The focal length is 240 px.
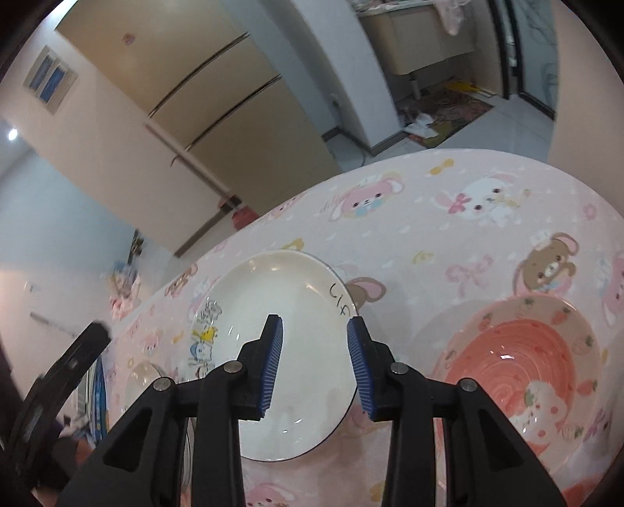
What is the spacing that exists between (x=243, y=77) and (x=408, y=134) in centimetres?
104.2

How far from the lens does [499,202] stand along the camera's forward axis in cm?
17.7

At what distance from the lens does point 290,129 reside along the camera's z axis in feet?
3.195

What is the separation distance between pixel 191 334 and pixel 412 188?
29.7 centimetres

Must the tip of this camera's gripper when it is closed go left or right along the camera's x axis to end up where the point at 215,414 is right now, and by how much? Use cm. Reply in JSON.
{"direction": "left", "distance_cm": 2.8}

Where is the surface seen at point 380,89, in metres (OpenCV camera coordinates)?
(0.369, -0.907, 0.992)

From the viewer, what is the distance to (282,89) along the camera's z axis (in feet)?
2.676

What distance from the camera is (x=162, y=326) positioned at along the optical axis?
0.334 metres

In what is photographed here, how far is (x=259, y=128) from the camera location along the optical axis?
0.923m

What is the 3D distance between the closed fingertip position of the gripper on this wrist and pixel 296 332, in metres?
0.097

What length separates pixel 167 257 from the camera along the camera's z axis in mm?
2024

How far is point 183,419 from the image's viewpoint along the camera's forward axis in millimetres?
62

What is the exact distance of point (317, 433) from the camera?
15.6 centimetres

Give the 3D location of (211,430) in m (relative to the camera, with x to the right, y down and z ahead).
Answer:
(-0.027, 0.046, 0.048)

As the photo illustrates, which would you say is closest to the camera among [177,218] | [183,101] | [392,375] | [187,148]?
[392,375]

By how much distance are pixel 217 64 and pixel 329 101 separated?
829 millimetres

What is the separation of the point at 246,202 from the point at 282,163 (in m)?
0.278

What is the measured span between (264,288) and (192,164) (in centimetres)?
121.7

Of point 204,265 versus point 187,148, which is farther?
point 187,148

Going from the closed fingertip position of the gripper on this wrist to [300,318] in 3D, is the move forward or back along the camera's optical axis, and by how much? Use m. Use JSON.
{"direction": "forward", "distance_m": 0.096}

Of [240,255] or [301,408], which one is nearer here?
[301,408]

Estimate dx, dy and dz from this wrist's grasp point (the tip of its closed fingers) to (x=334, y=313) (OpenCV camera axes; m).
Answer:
(0.019, 0.010, 0.077)

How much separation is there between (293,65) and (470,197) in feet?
4.866

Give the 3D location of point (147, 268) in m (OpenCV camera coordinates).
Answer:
(-1.813, 0.083, 2.208)

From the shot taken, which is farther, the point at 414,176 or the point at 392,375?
the point at 414,176

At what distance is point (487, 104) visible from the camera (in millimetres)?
1074

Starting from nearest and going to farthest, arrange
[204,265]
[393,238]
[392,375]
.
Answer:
[392,375] → [393,238] → [204,265]
